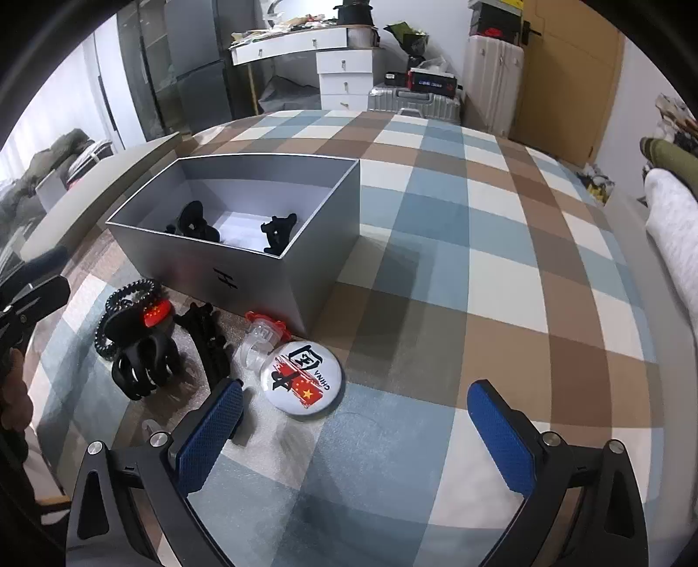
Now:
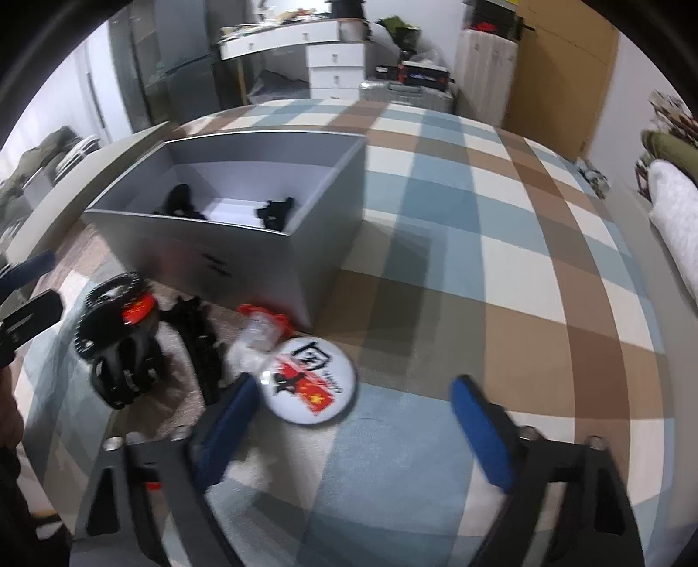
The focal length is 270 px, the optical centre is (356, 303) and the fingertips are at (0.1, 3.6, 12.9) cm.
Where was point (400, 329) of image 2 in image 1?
[385, 336]
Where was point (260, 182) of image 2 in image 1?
[266, 198]
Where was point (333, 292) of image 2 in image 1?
[327, 302]
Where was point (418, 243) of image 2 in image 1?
[408, 257]
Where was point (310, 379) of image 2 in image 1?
[303, 377]
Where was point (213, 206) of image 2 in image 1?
[223, 219]
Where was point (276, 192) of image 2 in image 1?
[280, 207]
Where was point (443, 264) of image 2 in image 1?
[430, 276]
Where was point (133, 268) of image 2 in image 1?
[150, 275]
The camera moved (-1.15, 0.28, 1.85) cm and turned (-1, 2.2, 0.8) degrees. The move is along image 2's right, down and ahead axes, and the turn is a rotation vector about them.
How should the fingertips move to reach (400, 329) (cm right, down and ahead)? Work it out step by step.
Same point in image 1: (385, 336)
Lens distortion: small
With the camera's turn undone = (385, 336) rotated by (1, -2.2, -0.8) degrees = (375, 331)
Shift in x = 375 - 400 = -25 px
Pixels from centre = 375 - 356 = 19 px
Depth = (focal length · move right - pixels from centre · move ahead) / shift = (270 · (-1.15) - 19 · 1.85) / (-25) = (-310.5 - 35.15) / (-25) = -345.65 / (-25) = 13.8 cm
Right of the camera = (x - centre x) · depth / focal length = (400 - 356) · 13.8 / 270 = 2.2 cm
Down from the camera = (y - centre y) · depth / focal length = (329 - 303) · 13.8 / 270 = 1.3 cm
From the fingertips = (right, down, depth) - fingertips = (2.2, 1.3, 13.8) - (0.1, 3.6, 12.9) = (2.1, -2.3, 0.9) cm
Between the fingers? no
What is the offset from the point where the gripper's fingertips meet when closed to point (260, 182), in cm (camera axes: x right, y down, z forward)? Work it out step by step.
Same point in image 1: (266, 198)
Lens distortion: too large to triangulate
Estimated depth ≈ 18.2 cm
Right of the camera ≈ -7.4 cm
Down from the camera ≈ -9.3 cm
From the fingertips = (right, down, depth) - fingertips = (-7.4, -9.3, 18.2) - (0.1, 3.6, 12.9) = (-7.5, -12.9, 5.3) cm
Between the fingers? no
